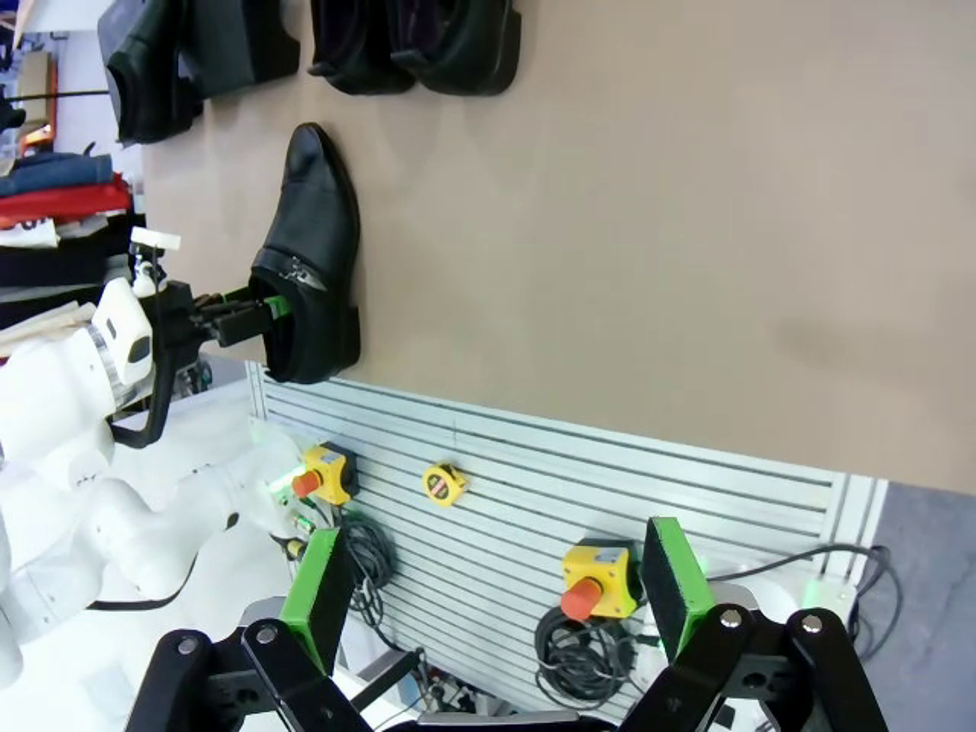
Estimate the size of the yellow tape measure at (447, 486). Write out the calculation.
Real size ≈ 5.7 cm
Opposite edges: (429, 468), (458, 498)
Size in the image = sqrt((458 - 429)^2 + (498 - 468)^2) = 42 px
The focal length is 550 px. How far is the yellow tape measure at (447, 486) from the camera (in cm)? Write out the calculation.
Distance = focal length * real size / size in the image = 550 * 5.7 / 42 = 74.6 cm
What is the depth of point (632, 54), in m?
0.346
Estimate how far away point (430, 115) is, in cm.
46.1
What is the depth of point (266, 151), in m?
0.609
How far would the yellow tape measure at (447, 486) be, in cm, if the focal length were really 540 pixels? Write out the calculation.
Distance = focal length * real size / size in the image = 540 * 5.7 / 42 = 73.3 cm
